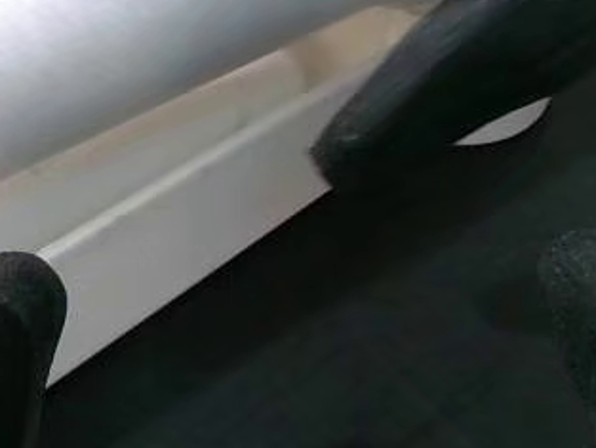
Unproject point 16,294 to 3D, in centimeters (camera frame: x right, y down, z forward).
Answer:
(-3.1, 0.8, 8.4)

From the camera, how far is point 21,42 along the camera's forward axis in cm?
10.3

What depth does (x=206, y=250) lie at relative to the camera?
149 mm

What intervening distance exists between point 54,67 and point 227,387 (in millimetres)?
81

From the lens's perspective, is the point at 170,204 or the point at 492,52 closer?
the point at 492,52

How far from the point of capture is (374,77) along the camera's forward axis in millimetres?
105

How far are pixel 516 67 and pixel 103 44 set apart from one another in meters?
0.06

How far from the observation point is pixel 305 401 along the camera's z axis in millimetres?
159

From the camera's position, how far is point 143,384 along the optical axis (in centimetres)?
16.1

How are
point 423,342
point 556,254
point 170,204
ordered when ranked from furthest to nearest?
point 423,342, point 170,204, point 556,254

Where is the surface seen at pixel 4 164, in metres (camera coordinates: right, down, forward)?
(-0.042, -0.008, 0.109)

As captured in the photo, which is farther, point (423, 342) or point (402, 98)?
point (423, 342)

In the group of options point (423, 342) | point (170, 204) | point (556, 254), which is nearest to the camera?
point (556, 254)

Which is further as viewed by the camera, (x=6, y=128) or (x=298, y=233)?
(x=298, y=233)

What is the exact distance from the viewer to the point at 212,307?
0.17 meters

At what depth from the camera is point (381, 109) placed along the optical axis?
0.331 feet

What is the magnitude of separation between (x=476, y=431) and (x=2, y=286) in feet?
0.34

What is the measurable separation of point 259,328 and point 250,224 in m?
0.03

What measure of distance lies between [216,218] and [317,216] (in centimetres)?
5.0

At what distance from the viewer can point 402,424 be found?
155mm

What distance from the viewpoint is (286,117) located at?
129 mm

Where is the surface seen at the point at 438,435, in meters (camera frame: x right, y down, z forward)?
(0.027, 0.041, 0.154)
